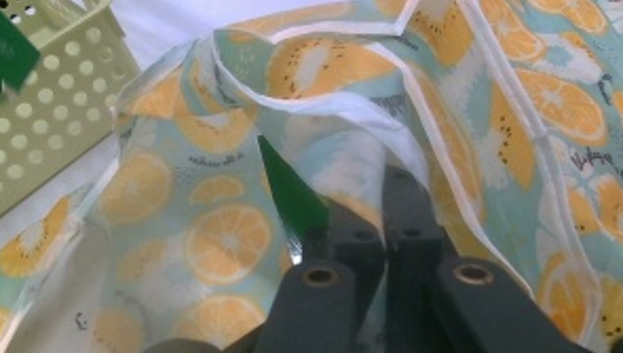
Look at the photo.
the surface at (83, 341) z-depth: 24 centimeters
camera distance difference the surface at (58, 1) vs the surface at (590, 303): 23 centimeters
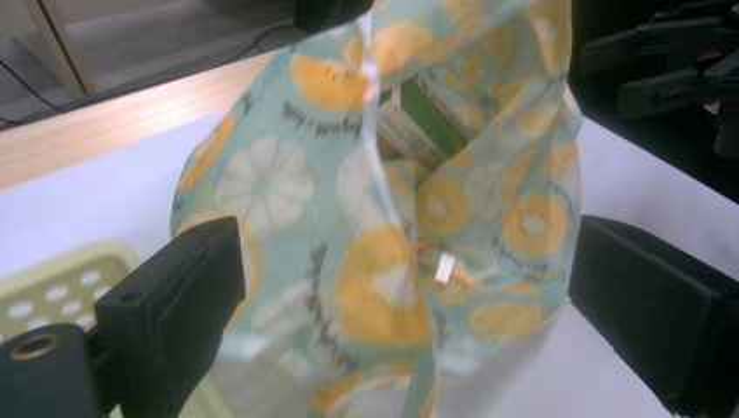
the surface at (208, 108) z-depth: 43 centimeters
